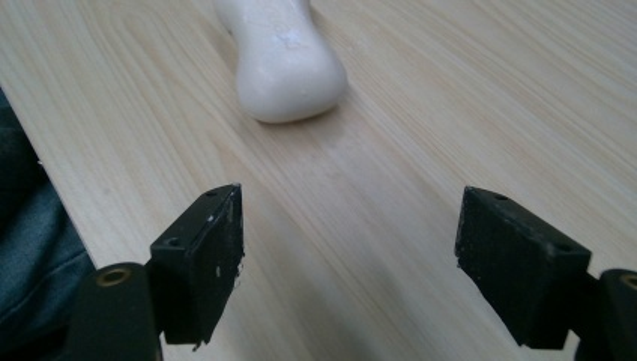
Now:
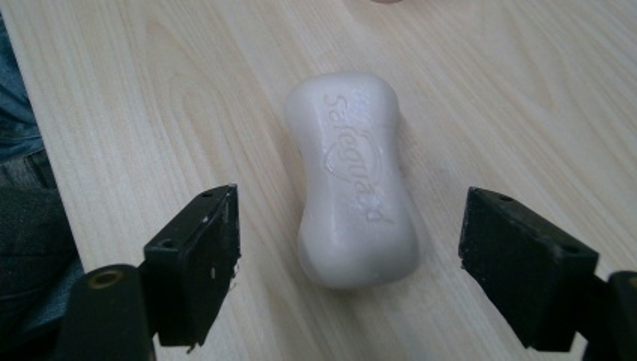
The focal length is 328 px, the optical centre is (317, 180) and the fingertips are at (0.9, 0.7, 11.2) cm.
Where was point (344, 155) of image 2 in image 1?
[263, 10]
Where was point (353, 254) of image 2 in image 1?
[280, 81]
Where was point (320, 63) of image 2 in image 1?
out of view
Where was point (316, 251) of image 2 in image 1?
[249, 96]
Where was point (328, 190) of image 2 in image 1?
[252, 37]
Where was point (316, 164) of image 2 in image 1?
[242, 24]
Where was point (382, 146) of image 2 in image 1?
[294, 2]
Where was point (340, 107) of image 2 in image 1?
out of view
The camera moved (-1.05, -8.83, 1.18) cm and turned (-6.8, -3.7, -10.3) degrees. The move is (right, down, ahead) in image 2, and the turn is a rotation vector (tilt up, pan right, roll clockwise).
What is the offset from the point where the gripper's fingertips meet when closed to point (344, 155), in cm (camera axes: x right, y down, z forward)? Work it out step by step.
Match in image 1: (263, 10)
Lens distortion: small
Corrected for the turn = (263, 10) rotated by (6.8, 3.7, 10.3) degrees = (318, -47)
Parallax in y = -47 − 155 = -202 px
Pixels from centre = -47 − 180 = -227 px
Depth = (focal length × move down − pixels from centre × move ahead) / parallax = (328 × (-8.83) − (-227) × 1.18) / (-202) = (-2896.24 − (-267.86)) / (-202) = -2628.38 / (-202) = 13.0 cm
Right of the camera = (x − centre x) × depth / focal length = (344 − 317) × 13.0 / 328 = 1.1 cm
Down from the camera = (y − centre y) × depth / focal length = (155 − 180) × 13.0 / 328 = -1.0 cm
Offset = (right, down, depth) − fingertips = (1.1, -1.0, 13.0) − (0.9, 0.7, 11.2) = (0.2, -1.7, 1.8) cm
Is that point where the fingertips would close? no
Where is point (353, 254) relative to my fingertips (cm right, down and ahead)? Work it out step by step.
Match in image 1: (280, 81)
Lens distortion: small
Corrected for the turn = (280, 81) rotated by (6.8, 3.7, 10.3) degrees = (323, 34)
Parallax in y = 34 − 254 = -220 px
Pixels from centre = 34 − 180 = -146 px
Depth = (focal length × move down − pixels from centre × move ahead) / parallax = (328 × (-8.83) − (-146) × 1.18) / (-220) = (-2896.24 − (-172.28)) / (-220) = -2723.96 / (-220) = 12.4 cm
Right of the camera = (x − centre x) × depth / focal length = (353 − 317) × 12.4 / 328 = 1.4 cm
Down from the camera = (y − centre y) × depth / focal length = (254 − 180) × 12.4 / 328 = 2.8 cm
Offset = (right, down, depth) − fingertips = (1.4, 2.8, 12.4) − (0.9, 0.7, 11.2) = (0.5, 2.1, 1.2) cm
Is that point where the fingertips would close? no
